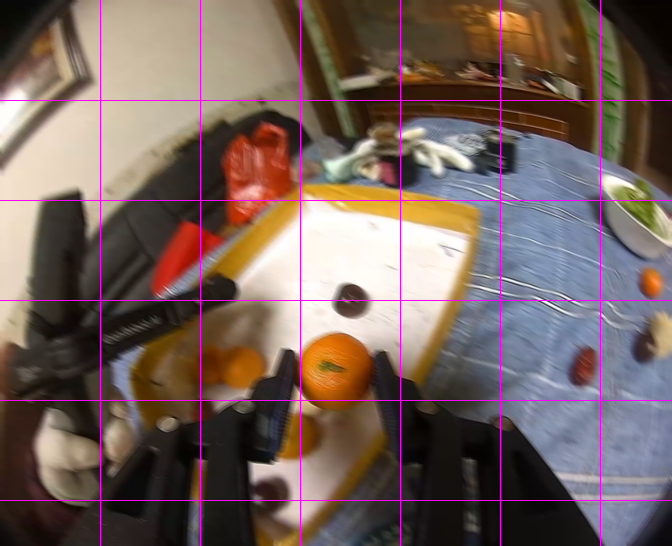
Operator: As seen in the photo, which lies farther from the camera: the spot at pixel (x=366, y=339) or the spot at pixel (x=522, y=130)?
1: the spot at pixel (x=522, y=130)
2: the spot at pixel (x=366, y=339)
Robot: 1
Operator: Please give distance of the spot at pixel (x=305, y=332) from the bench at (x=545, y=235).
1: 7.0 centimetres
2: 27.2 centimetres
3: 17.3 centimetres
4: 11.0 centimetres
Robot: 2
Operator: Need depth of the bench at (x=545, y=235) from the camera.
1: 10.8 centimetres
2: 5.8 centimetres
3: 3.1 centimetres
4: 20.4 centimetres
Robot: 4
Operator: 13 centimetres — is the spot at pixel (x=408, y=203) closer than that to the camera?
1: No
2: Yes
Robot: 1
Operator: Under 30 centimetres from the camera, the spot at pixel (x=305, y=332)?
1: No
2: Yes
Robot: 2
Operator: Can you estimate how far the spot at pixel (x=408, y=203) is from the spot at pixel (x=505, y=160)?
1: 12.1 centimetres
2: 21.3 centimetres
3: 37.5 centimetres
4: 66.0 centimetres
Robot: 2
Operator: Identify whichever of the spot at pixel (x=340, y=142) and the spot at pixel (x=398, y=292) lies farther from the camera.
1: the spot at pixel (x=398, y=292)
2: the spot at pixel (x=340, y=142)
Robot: 2
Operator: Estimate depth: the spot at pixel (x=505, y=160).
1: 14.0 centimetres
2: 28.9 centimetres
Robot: 2
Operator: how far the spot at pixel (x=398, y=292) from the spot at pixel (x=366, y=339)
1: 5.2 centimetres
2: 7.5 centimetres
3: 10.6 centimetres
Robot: 1
